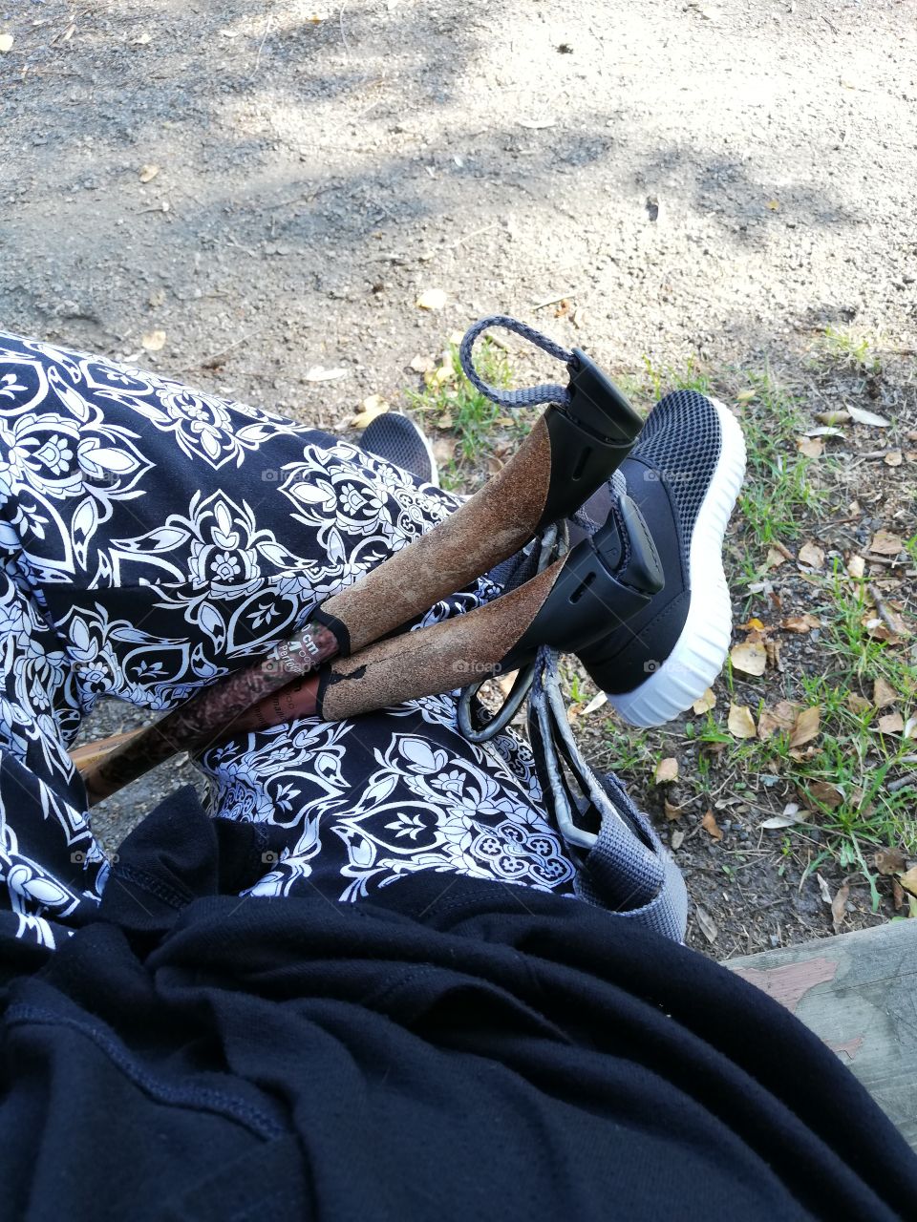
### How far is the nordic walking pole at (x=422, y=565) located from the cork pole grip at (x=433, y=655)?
55 millimetres

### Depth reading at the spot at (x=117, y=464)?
735 millimetres

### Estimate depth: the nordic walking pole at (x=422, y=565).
791 millimetres

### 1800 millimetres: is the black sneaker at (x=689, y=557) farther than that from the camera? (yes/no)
no

